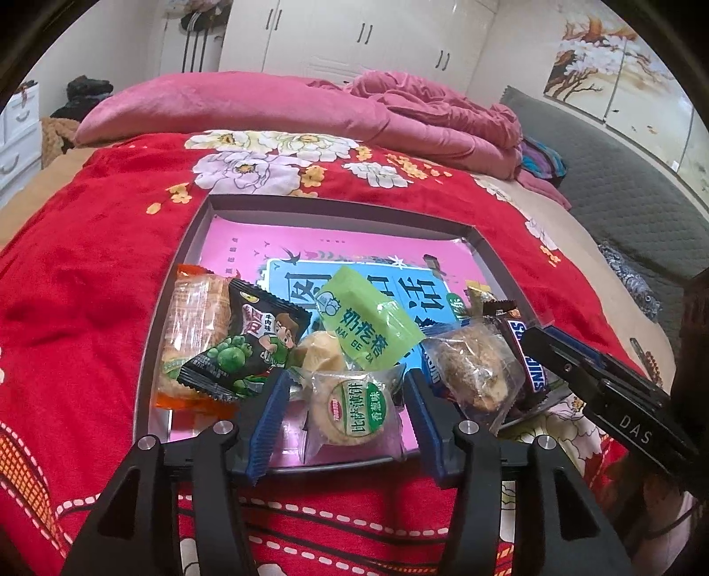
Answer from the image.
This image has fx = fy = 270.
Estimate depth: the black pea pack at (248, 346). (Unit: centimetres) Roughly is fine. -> 12
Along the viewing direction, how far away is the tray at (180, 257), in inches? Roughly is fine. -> 7
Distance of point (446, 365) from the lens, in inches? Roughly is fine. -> 6
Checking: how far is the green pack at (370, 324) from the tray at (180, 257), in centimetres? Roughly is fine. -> 14
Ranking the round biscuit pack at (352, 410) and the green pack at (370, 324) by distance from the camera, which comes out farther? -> green pack
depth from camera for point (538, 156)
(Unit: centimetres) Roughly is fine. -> 107
